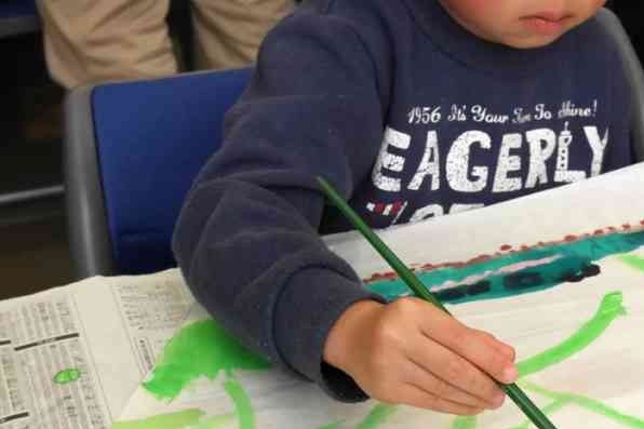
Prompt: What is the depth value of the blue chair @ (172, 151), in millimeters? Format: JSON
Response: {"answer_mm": 1377}

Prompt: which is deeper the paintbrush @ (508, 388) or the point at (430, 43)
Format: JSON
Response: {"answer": "point at (430, 43)"}

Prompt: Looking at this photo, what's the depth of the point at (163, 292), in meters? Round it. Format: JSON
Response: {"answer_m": 1.25}

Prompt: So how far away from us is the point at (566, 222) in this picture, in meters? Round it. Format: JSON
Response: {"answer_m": 1.31}

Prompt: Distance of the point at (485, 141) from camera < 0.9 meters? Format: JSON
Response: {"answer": false}

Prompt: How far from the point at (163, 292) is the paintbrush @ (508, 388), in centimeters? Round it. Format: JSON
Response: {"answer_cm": 30}

